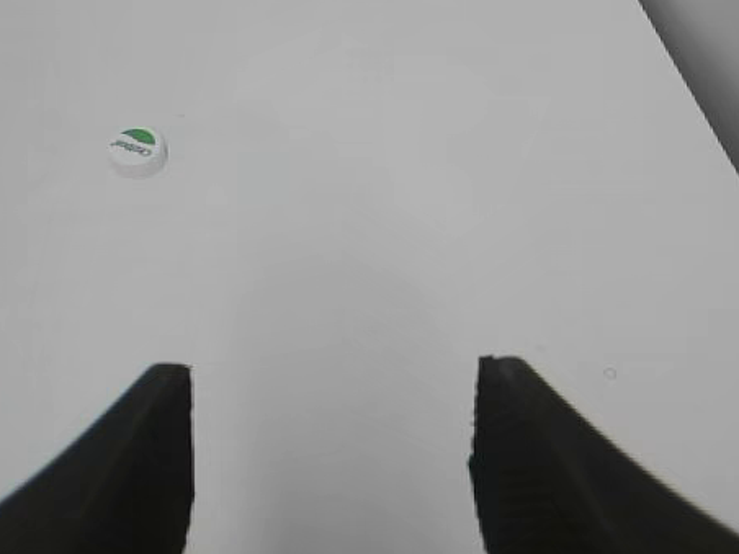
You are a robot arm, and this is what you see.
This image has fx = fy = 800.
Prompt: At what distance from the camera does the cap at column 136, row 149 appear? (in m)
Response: 0.436 m

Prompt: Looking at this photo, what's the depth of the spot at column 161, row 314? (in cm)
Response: 38.9 cm

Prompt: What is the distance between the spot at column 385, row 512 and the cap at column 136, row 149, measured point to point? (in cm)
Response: 23.5 cm

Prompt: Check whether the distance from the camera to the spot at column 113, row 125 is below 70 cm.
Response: Yes

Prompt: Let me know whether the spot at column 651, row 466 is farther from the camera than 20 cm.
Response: Yes

